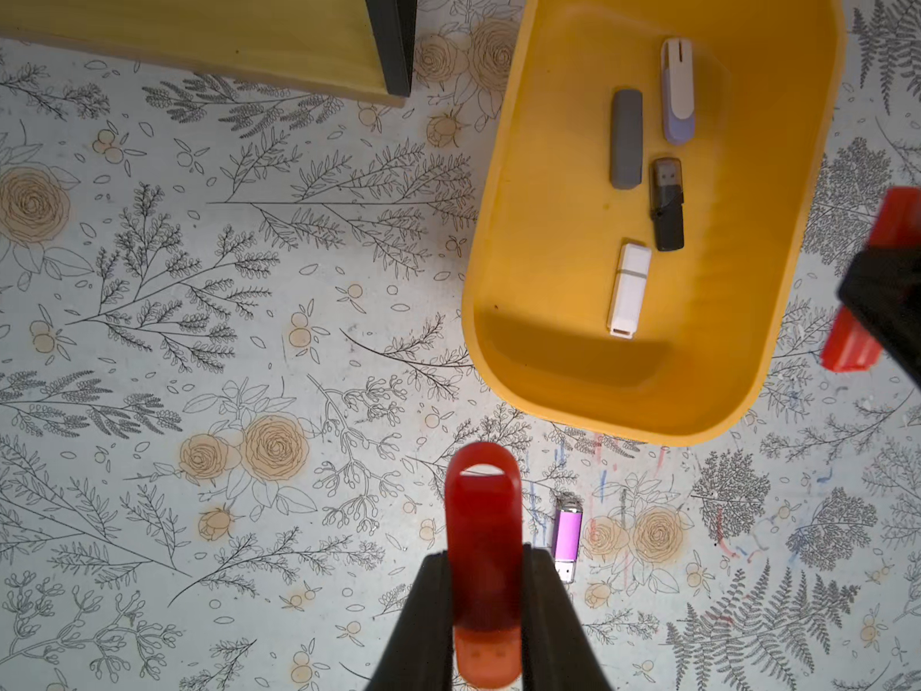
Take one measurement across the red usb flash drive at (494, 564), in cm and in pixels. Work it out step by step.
Actual size ~ 1.5 cm
Endpoints: (450, 565), (521, 564)
Apparent size = sqrt((521 - 450)**2 + (565 - 564)**2) = 71 px
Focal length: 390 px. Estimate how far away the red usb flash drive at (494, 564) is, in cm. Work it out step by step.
Distance from the camera = focal length * actual size / apparent size = 390 * 1.5 / 71 = 8.2 cm
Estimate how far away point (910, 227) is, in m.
0.12
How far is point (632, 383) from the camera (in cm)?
25.7
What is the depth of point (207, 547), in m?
0.23
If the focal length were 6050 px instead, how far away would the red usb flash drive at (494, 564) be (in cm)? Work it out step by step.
Distance from the camera = focal length * actual size / apparent size = 6050 * 1.5 / 71 = 127.8 cm
